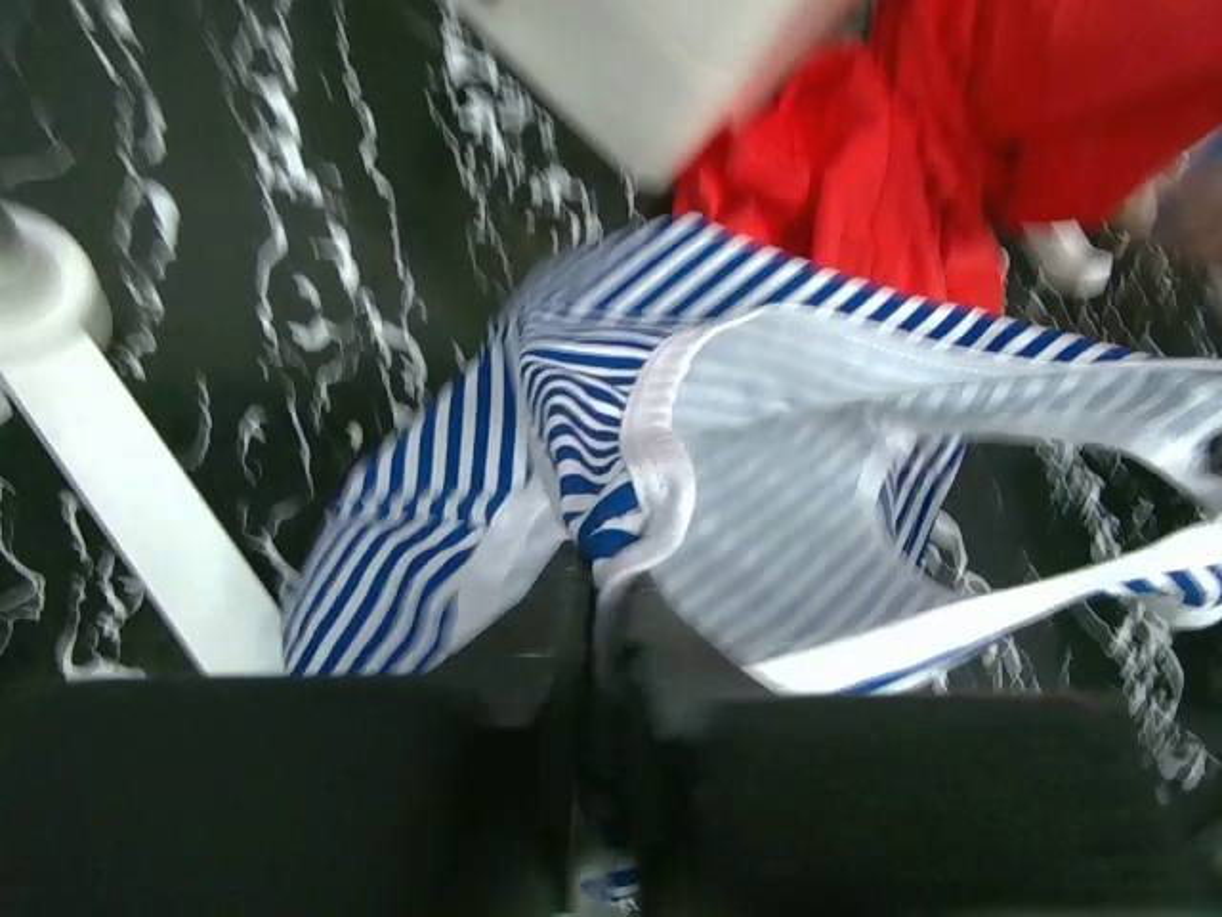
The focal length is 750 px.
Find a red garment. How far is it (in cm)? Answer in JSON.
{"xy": [982, 113], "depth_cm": 38.0}
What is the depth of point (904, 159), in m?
0.394
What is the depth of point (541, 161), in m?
0.390
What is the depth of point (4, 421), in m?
0.261
